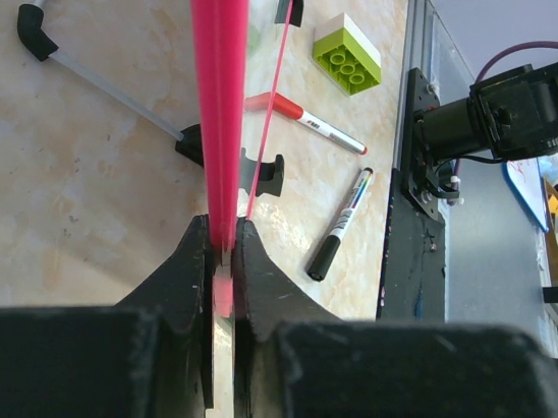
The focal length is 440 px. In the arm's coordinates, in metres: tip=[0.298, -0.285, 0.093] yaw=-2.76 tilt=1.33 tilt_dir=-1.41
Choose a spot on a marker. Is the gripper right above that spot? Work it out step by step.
Marker: at (321, 262)
Spot straight below the gripper: (106, 262)
Gap right in the picture ≈ 0.168 m
Gap up in the picture ≈ 0.020 m
Picture right, in the arm's axes = (cos(yaw), sin(yaw)) = (cos(-2.76), sin(-2.76)) = (-0.928, -0.372)
Picture up, in the arm's axes = (-sin(yaw), cos(yaw)) = (0.372, -0.928)
Move = gap right × picture right + gap up × picture up = 0.168 × (-0.928, -0.372) + 0.020 × (0.372, -0.928) = (-0.148, -0.081) m
Target = tip + move = (0.298, -0.285) + (-0.148, -0.081) = (0.150, -0.366) m
Length of the move = √((-0.148)² + (-0.081)²) = 0.169 m
Lined up (within 0.02 m)? 0.169 ≥ 0.02, so no
